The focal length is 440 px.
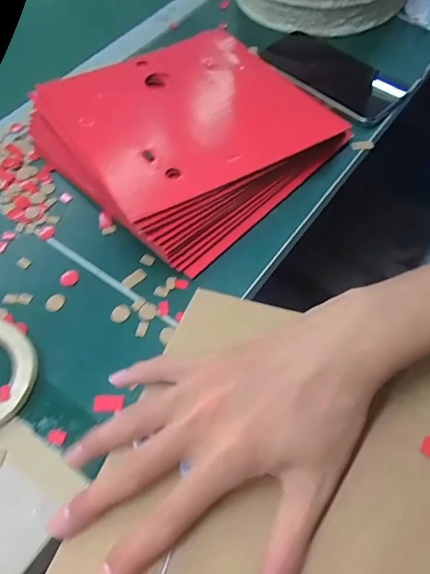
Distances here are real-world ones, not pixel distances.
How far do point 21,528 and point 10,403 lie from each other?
0.257ft

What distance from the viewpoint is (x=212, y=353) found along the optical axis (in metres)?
0.255

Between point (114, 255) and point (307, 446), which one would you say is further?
point (114, 255)

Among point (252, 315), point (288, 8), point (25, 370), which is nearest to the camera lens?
point (252, 315)

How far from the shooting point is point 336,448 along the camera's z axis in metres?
0.201

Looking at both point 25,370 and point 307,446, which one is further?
point 25,370

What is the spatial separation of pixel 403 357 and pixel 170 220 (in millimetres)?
203

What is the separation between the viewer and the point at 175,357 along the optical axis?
26.1cm

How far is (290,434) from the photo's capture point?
0.658 feet

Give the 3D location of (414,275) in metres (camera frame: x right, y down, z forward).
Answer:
(0.112, -0.007, 0.248)

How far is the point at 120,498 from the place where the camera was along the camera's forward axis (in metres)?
0.216

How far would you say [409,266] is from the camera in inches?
41.68

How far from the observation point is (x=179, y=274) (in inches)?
14.06

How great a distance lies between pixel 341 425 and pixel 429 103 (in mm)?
1136

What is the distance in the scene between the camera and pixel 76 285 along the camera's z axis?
36.1 cm

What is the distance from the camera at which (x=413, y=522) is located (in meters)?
0.204

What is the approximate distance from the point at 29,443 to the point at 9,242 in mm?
180

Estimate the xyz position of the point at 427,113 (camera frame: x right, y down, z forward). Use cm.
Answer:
(54.4, -44.4, 112.7)

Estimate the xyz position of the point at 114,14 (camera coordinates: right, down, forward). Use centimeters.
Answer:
(-24.1, -65.5, 106.2)

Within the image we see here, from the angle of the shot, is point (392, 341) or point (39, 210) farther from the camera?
point (39, 210)

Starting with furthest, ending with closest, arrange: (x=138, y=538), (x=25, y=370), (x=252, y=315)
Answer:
1. (x=25, y=370)
2. (x=252, y=315)
3. (x=138, y=538)

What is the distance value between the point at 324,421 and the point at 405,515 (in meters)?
0.060

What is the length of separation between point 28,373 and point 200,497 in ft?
0.571
